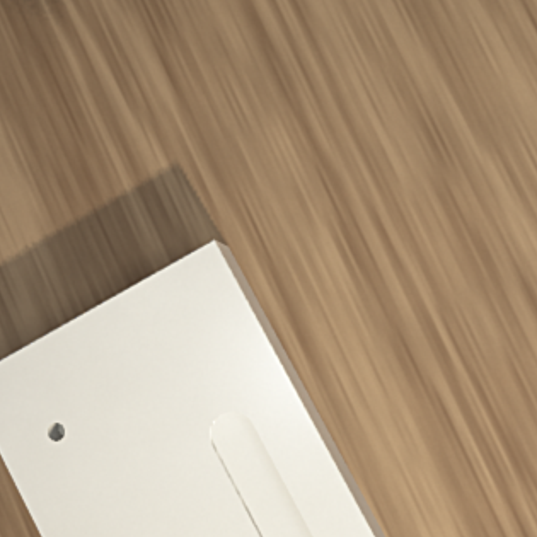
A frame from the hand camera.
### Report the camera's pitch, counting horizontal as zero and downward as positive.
82°

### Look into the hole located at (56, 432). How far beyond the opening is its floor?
1.2 centimetres

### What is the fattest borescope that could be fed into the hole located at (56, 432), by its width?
0.9 centimetres

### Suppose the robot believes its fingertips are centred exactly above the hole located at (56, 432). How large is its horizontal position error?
12.9 centimetres

